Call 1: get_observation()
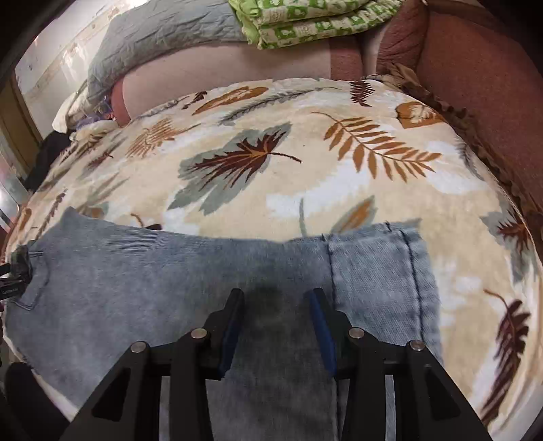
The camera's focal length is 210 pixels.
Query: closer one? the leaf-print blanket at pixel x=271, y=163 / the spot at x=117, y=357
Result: the spot at x=117, y=357
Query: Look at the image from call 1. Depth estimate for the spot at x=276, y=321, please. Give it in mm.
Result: 112 mm
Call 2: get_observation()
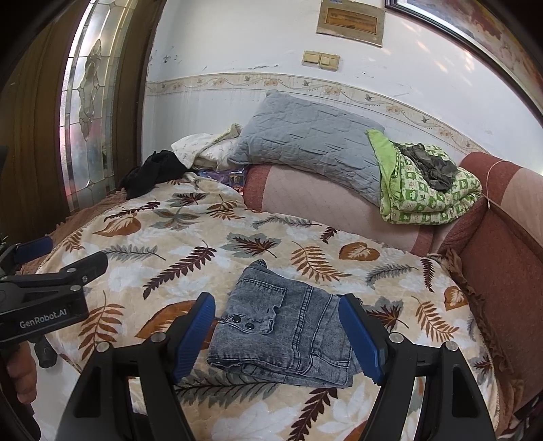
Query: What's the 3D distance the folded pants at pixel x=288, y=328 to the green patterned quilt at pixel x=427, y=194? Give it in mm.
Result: 607 mm
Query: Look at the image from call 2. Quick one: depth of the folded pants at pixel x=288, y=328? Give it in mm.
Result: 306 mm
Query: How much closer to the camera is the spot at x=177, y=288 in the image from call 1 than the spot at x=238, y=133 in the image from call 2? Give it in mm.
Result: 727 mm
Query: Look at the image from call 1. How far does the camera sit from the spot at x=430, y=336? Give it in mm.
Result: 85 mm
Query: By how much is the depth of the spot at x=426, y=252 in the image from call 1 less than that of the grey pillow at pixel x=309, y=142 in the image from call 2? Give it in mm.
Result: 576 mm
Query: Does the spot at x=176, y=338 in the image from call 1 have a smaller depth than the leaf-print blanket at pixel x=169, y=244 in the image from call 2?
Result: yes
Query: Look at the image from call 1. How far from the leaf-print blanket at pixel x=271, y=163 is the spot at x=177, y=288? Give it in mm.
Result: 157 mm
